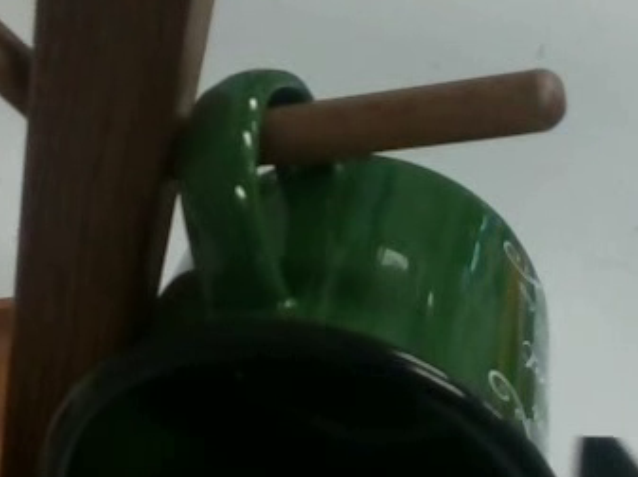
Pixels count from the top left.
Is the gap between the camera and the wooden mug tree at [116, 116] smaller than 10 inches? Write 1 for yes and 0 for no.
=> 1
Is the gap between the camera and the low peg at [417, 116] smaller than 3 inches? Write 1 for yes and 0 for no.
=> 0
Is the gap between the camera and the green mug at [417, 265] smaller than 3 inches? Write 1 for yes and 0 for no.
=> 0
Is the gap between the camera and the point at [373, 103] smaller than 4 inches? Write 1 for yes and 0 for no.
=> 0
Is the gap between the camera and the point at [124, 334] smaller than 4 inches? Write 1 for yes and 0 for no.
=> 0
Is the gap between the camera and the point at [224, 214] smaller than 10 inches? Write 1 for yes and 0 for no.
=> 1
